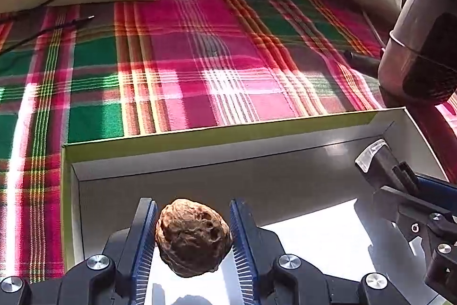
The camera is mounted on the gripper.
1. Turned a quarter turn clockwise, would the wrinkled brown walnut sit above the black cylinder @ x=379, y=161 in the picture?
yes
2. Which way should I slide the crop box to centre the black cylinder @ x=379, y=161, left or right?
right
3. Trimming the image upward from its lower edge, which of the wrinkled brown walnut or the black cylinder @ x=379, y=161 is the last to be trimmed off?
the black cylinder
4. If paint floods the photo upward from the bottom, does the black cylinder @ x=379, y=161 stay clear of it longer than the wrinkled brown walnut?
yes
